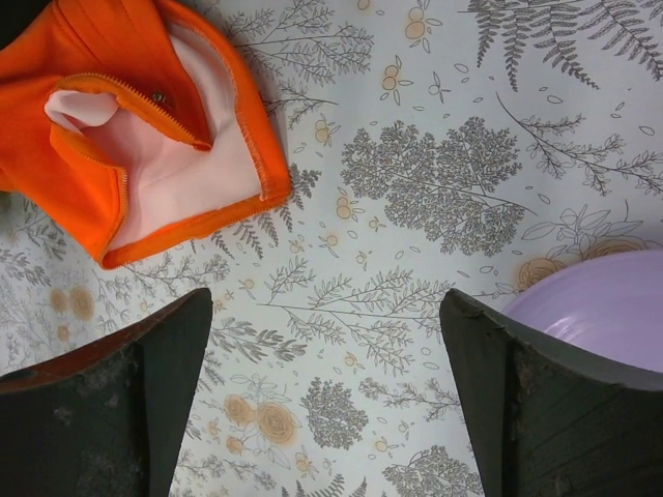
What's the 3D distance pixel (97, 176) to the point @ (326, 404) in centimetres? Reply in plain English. The real-world distance between pixel (97, 176) and the point @ (326, 404) is approximately 28.0 cm.
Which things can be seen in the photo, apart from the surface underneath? An orange garment with a zip, part of a smooth light purple object, and two dark gripper fingers are in view.
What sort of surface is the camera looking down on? A flat, patterned, light-coloured surface
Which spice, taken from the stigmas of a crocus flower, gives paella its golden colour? Saffron
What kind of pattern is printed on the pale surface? It has a botanical pattern of line-drawn leaves, ferns and sprigs with small round shapes.
